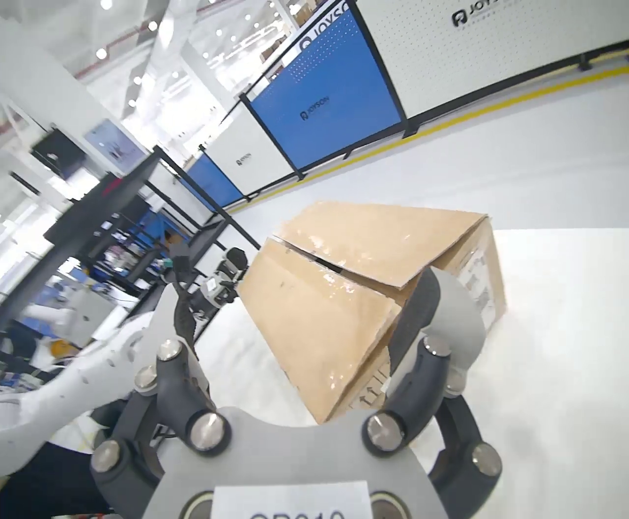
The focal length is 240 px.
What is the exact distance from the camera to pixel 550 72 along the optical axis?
1400mm

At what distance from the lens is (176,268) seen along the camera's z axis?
1.402 ft

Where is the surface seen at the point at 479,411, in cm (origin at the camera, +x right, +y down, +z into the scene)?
(18.9, 16.2, 25.5)

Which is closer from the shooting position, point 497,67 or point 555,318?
point 555,318

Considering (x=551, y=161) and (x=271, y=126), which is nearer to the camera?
(x=551, y=161)

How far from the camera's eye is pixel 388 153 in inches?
84.49

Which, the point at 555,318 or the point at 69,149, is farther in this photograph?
the point at 69,149

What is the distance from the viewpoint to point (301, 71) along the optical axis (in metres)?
2.108

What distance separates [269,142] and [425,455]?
317.8 cm

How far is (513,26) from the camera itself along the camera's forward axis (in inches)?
50.21

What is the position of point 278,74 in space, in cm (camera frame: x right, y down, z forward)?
(-27.2, -180.7, 222.4)

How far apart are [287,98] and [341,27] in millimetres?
837

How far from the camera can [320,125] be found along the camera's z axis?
2.481 metres

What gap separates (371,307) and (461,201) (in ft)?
4.490

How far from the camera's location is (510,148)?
1281 mm

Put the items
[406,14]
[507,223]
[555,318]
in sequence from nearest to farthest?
[555,318], [507,223], [406,14]

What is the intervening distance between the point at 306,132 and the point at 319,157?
1.046 feet

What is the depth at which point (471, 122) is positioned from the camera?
166.4cm

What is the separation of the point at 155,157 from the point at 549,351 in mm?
1097

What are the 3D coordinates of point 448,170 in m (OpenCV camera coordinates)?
(0.913, -0.590, 1.498)

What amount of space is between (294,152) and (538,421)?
10.260 feet

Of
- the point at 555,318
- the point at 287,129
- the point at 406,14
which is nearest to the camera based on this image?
the point at 555,318

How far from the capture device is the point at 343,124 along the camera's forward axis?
236.0cm
